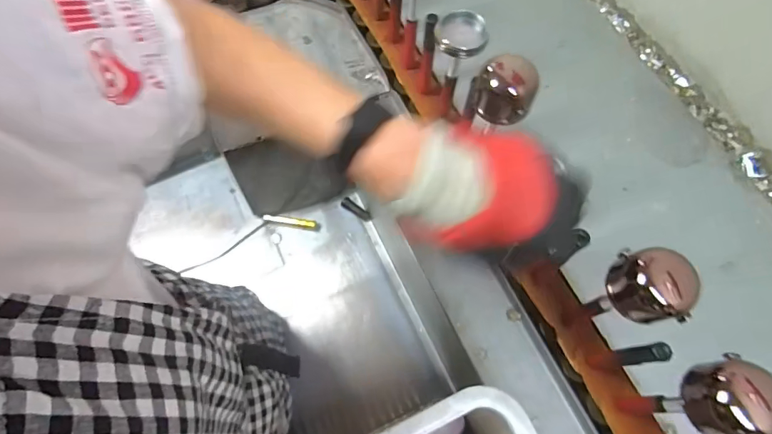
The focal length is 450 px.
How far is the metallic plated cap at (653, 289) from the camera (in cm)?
37.5
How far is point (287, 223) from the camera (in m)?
0.789
